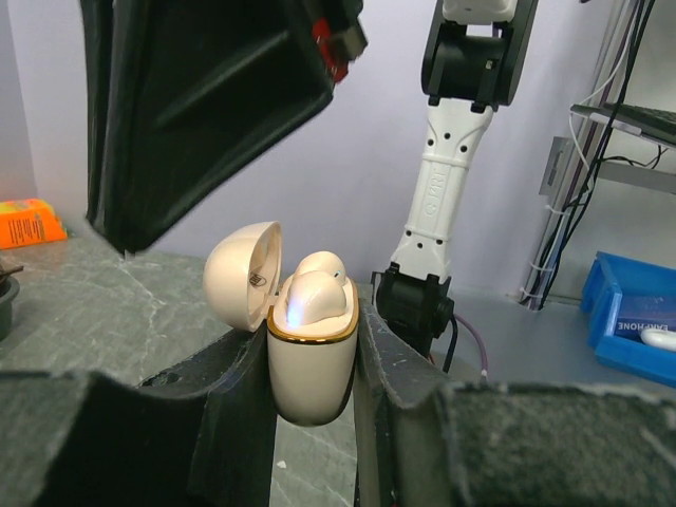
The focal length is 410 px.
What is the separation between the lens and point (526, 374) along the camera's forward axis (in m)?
0.57

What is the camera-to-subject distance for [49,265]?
0.70 m

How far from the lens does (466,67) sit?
40.4cm

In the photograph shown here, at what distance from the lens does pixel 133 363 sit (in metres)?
0.50

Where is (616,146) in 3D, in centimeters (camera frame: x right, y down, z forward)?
(46.3, -18.2, 67.7)

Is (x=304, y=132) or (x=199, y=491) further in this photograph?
(x=304, y=132)

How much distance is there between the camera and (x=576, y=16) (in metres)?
0.63

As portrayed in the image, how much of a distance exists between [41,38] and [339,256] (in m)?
0.67

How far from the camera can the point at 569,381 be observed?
0.57 meters

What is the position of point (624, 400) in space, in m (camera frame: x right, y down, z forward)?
(0.024, 0.012, 0.034)

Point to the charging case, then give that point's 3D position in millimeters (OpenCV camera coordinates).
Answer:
(312, 358), at (-6, 23, 95)

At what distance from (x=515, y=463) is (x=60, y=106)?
0.96 metres

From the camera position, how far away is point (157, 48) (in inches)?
4.19

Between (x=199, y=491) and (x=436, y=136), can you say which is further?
(x=436, y=136)

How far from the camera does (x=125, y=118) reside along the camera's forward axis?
0.10 metres

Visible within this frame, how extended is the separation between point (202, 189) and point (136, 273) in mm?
673

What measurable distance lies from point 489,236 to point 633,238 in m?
0.26

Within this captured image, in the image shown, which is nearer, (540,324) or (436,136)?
(436,136)
